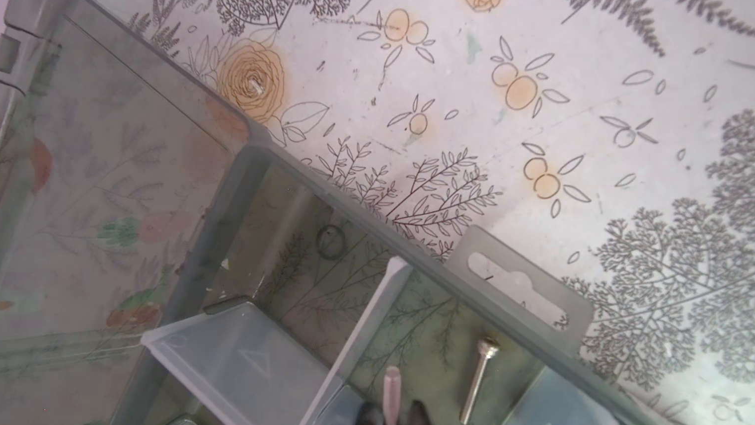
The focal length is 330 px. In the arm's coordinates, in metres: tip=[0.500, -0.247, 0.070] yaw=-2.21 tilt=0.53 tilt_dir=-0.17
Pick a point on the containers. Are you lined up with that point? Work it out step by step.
Containers: at (426, 328)
Going straight down, the gripper lands at: (397, 413)
Offset right in the picture ≈ 0.000 m
Offset up in the picture ≈ 0.009 m
Picture right, in the arm's axes = (cos(yaw), sin(yaw)) = (cos(-2.21), sin(-2.21)) = (-0.597, -0.803)
Picture up, in the arm's axes = (-sin(yaw), cos(yaw)) = (0.803, -0.597)
Move = offset right × picture right + offset up × picture up = 0.000 × (-0.597, -0.803) + 0.009 × (0.803, -0.597) = (0.007, -0.005) m
Target = tip + move = (0.500, -0.247) + (0.007, -0.005) = (0.507, -0.252) m
Distance to move = √(0.007² + (-0.005)²) = 0.009 m
Lined up (within 0.02 m)? 0.009 < 0.02, so yes
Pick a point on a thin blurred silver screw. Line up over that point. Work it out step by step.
Thin blurred silver screw: at (393, 389)
Going straight down, the gripper lands at: (397, 413)
Offset right in the picture ≈ -0.001 m
Offset up in the picture ≈ 0.005 m
Picture right, in the arm's axes = (cos(yaw), sin(yaw)) = (cos(-2.21), sin(-2.21)) = (-0.597, -0.803)
Picture up, in the arm's axes = (-sin(yaw), cos(yaw)) = (0.803, -0.597)
Move = offset right × picture right + offset up × picture up = -0.001 × (-0.597, -0.803) + 0.005 × (0.803, -0.597) = (0.005, -0.002) m
Target = tip + move = (0.500, -0.247) + (0.005, -0.002) = (0.505, -0.249) m
Distance to move = √(0.005² + (-0.002)²) = 0.005 m
Lined up to begin with (within 0.02 m)? 0.005 < 0.02, so yes
